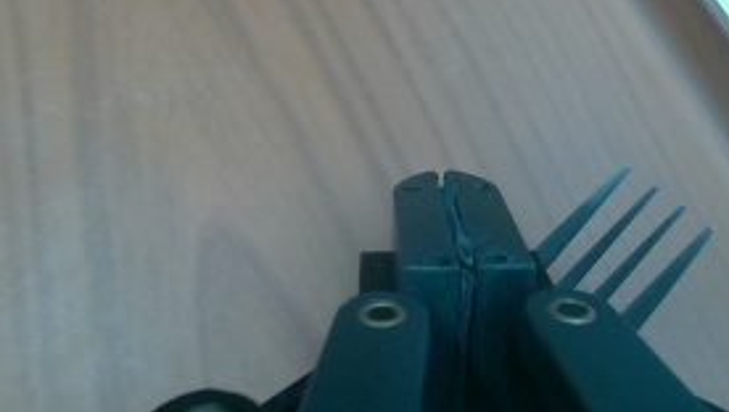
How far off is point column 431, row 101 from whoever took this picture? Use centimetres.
Its depth is about 12.8 centimetres.
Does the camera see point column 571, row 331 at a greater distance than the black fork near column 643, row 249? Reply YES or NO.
NO
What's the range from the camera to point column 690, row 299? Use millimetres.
Roughly 111 millimetres.
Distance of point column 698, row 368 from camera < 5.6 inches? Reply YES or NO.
YES
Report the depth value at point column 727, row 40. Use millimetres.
I'd say 119 millimetres.
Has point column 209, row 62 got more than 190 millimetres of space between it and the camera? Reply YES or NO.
NO
